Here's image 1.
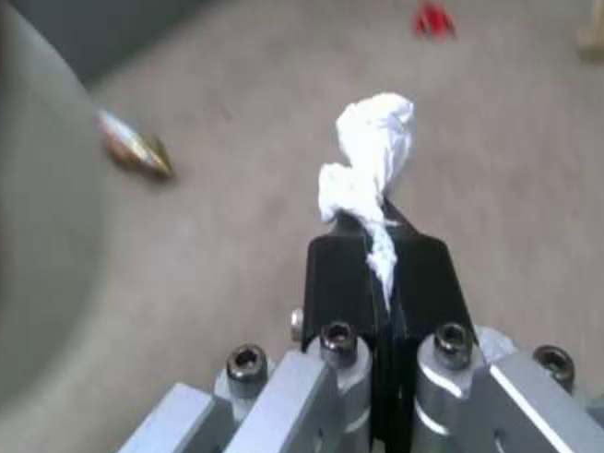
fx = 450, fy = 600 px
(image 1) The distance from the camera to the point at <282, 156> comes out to 28.9 in.
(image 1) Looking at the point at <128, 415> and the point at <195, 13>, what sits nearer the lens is the point at <128, 415>.
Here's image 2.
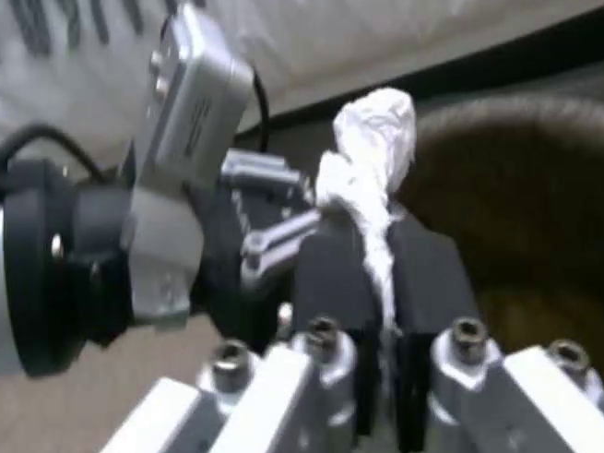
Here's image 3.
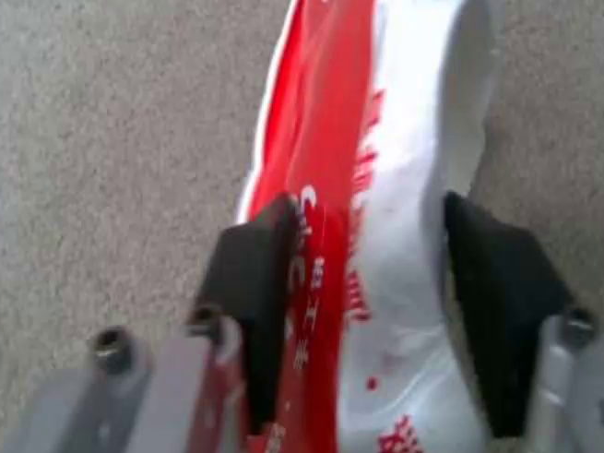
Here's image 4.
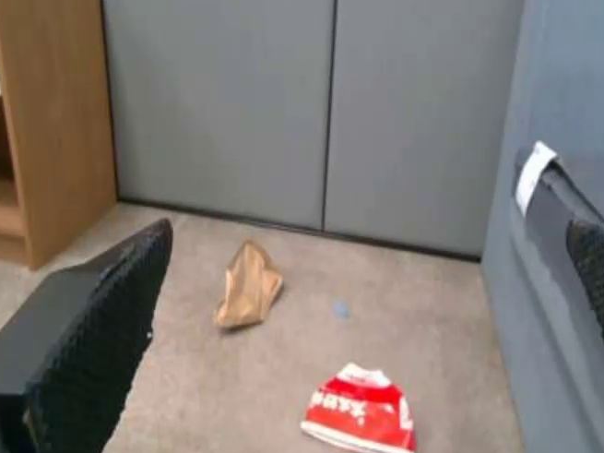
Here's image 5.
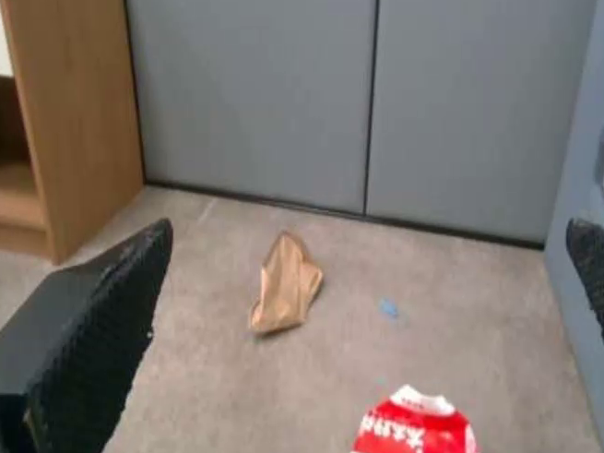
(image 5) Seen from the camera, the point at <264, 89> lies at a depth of 41.6 in.
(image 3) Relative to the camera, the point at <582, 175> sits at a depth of 6.2 in.
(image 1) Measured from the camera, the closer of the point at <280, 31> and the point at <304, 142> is the point at <304, 142>.
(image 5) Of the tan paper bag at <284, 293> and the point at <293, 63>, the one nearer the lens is the tan paper bag at <284, 293>.
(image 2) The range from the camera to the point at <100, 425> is 28.8 in.
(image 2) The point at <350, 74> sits 33.4 in from the camera.
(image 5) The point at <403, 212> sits 42.4 in from the camera.
